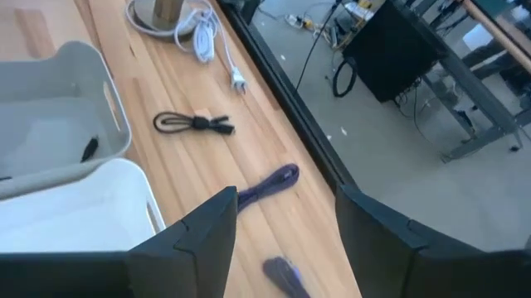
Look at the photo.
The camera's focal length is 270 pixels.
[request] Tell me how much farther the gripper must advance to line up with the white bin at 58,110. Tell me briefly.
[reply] Roughly 19.8 cm.
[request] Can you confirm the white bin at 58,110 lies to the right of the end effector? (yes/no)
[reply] No.
